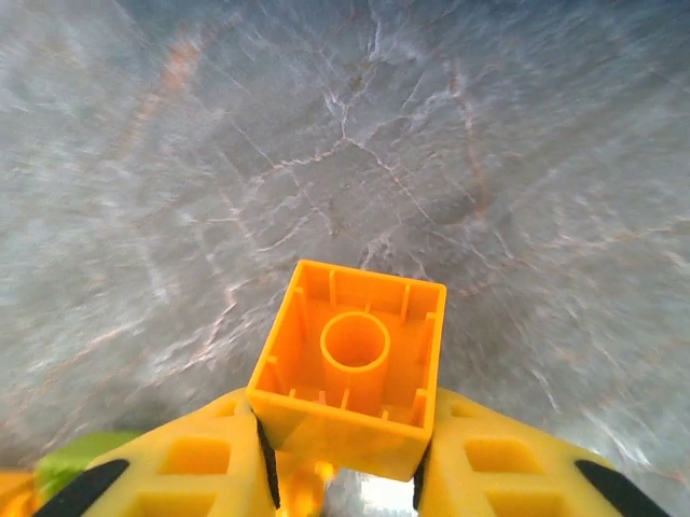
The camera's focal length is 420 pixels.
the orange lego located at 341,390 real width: 3.2 cm
